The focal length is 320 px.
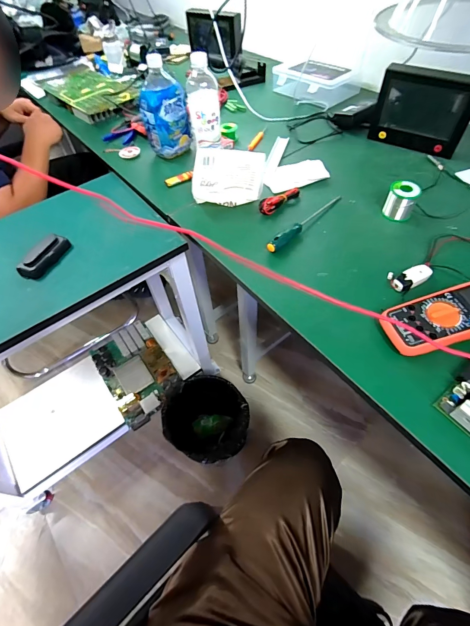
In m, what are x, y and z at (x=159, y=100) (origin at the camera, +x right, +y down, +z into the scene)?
(-0.168, -0.471, 0.718)

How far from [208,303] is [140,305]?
49.8cm

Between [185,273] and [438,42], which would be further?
[185,273]

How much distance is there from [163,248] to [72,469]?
775 millimetres

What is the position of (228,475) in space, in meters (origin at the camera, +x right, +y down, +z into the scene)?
(-0.022, 0.533, 1.058)

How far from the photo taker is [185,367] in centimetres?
111.3

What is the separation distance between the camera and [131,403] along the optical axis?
103.7 cm

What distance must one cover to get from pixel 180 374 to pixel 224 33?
1140 mm

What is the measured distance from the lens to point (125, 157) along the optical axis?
0.833 m

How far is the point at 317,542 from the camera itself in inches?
21.12

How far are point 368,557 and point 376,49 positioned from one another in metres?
1.437

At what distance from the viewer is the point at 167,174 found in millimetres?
790

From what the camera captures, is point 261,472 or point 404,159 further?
point 404,159

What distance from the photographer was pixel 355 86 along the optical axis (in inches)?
37.76

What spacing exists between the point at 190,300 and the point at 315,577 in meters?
0.601

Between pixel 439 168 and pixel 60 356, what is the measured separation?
145.1 cm

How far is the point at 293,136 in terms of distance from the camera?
84.5cm

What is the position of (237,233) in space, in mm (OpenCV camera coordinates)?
(5, -159, 649)

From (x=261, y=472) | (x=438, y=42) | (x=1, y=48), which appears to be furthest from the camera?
(x=1, y=48)

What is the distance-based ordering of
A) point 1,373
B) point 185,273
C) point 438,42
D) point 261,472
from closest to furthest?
point 438,42 → point 261,472 → point 185,273 → point 1,373

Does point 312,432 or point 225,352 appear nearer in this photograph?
point 312,432

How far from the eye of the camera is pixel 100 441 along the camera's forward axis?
1.004 m

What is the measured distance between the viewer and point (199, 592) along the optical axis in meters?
0.461
